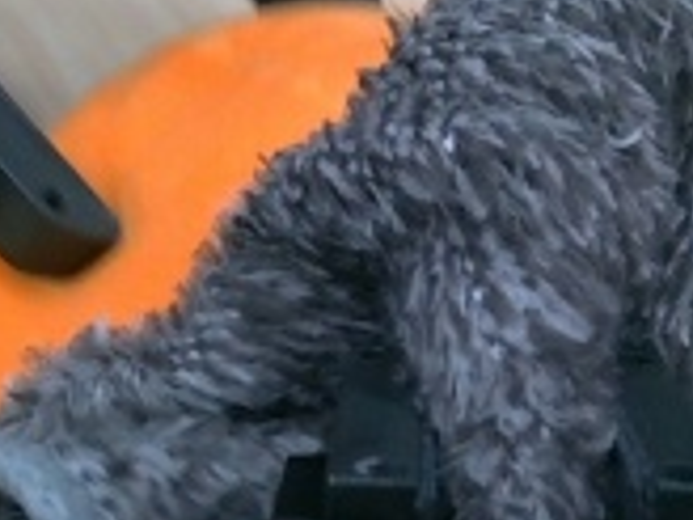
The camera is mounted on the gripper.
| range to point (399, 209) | 87 millimeters |
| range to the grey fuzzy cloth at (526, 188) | 84 millimeters |
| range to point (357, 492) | 72 millimeters |
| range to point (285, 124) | 146 millimeters |
